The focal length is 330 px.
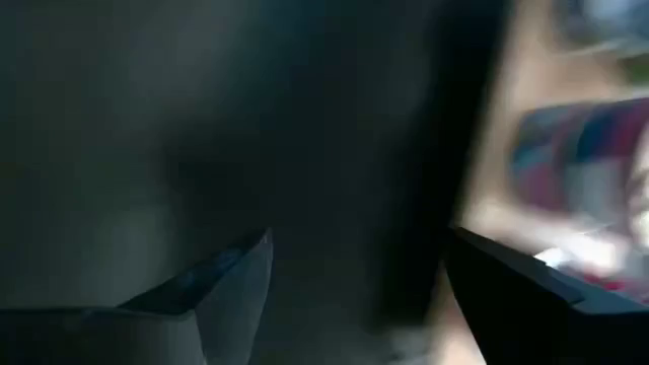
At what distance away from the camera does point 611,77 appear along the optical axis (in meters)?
0.264

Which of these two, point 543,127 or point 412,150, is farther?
point 412,150

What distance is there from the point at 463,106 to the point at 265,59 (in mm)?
168

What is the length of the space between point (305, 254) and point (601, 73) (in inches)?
10.97

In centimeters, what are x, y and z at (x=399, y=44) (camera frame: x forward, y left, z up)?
(24.2, -5.1, 10.2)

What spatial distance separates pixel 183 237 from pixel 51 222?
6.5 centimetres

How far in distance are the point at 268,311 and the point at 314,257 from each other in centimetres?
4.9

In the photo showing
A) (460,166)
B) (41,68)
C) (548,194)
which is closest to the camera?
(41,68)

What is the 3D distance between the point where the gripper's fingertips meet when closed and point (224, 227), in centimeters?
12.6

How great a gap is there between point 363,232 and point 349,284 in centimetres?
4.1

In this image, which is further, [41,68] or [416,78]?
[416,78]

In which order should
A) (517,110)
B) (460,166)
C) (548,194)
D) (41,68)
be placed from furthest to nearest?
(460,166), (517,110), (548,194), (41,68)

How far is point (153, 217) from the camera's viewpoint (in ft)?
0.626

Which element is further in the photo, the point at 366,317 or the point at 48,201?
the point at 366,317

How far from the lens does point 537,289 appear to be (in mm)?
64

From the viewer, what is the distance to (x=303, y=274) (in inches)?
9.25

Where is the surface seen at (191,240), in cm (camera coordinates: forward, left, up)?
(20.1, 8.5, -3.5)

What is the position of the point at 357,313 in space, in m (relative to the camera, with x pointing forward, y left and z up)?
(0.258, -0.021, -0.102)

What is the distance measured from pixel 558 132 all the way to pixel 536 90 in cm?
6.3

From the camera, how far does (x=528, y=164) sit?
0.686 ft

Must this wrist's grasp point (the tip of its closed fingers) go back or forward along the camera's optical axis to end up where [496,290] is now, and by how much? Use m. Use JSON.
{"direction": "back", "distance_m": 0.032}

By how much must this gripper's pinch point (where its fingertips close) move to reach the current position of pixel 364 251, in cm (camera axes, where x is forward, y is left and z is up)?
(14.4, -1.6, -3.4)

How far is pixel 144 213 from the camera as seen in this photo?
18.9 centimetres

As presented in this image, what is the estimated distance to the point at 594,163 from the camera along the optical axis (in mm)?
175

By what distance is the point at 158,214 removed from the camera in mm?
192

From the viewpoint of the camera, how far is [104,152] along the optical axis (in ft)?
0.581

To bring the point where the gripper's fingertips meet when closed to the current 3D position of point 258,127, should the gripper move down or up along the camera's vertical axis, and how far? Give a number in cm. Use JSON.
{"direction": "up", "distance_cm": 5.4}
